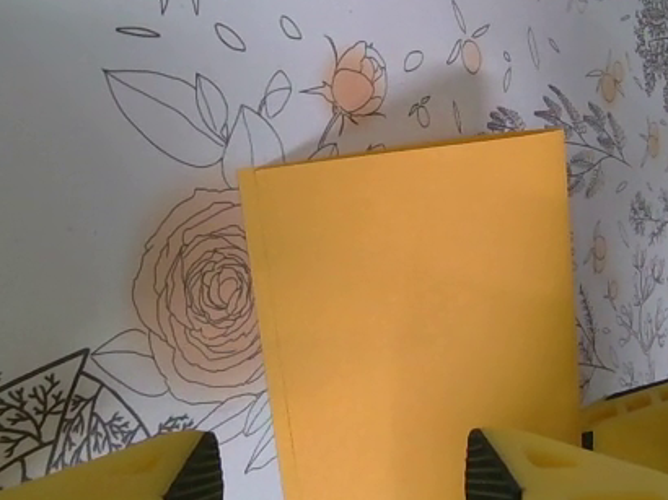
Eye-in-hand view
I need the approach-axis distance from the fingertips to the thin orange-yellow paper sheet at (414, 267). About 5.5 cm
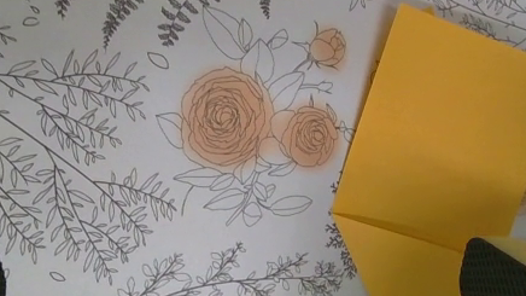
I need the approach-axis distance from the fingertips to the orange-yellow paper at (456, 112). About 12.5 cm
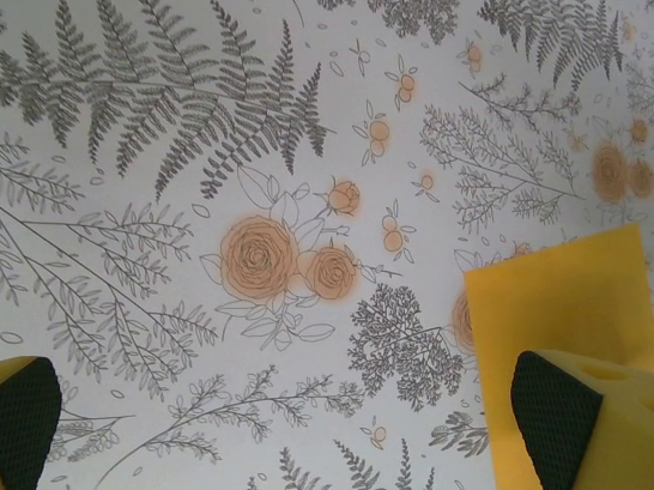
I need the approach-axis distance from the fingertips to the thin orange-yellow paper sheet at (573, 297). About 19.0 cm
